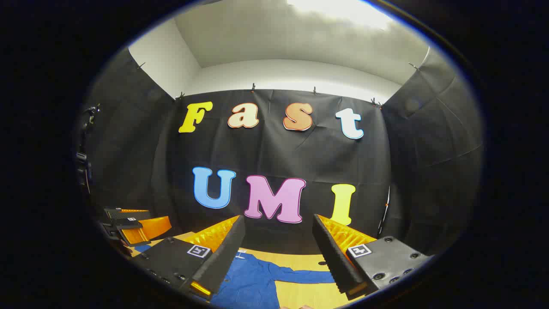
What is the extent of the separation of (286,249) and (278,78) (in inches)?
81.53

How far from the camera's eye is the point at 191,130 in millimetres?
957

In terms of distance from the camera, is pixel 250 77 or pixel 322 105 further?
pixel 250 77

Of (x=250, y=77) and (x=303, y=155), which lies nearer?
(x=303, y=155)

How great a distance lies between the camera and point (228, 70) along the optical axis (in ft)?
5.66

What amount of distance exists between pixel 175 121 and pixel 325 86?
1782mm

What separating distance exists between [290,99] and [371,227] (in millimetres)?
1229

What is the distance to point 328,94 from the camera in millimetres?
976

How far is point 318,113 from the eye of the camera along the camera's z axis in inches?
35.67

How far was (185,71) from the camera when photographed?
1.59 metres

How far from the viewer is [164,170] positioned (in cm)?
87.6

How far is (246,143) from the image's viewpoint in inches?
35.23

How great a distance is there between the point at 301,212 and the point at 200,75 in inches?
112.71

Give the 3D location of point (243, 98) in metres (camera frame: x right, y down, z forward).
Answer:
(-0.270, -0.568, 1.021)

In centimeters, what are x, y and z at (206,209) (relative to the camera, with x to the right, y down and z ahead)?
(-48.4, 40.3, 80.3)

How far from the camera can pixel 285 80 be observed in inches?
60.08

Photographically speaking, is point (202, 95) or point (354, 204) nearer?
point (354, 204)
